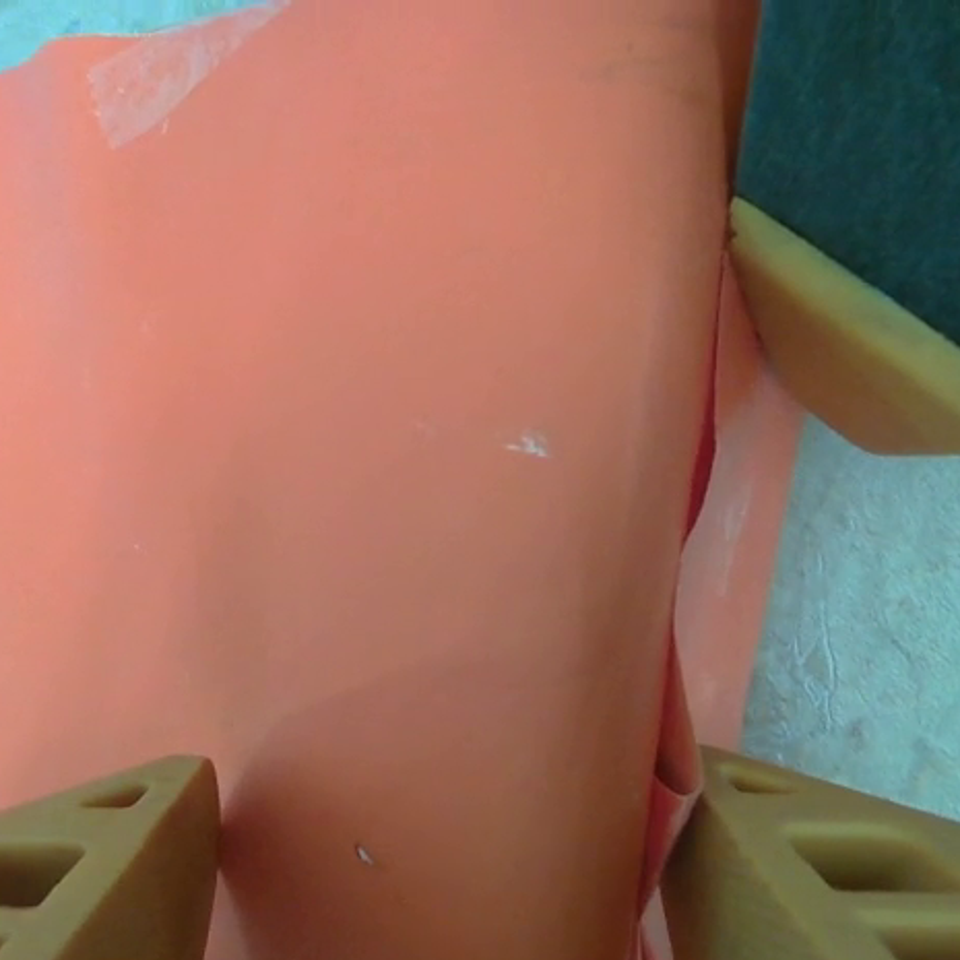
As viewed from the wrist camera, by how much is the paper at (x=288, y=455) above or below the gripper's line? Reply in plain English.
The end-effector-frame vertical offset from the gripper line to the paper at (x=288, y=455) comes out to 33 mm up.
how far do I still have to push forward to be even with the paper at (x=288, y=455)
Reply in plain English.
Moving straight along its axis, the tool tip reaches the level of the paper at (x=288, y=455) after 19 mm.
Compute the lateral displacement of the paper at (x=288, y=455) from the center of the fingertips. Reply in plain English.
The sideways correction needed to align the end effector with the paper at (x=288, y=455) is 17 mm left.
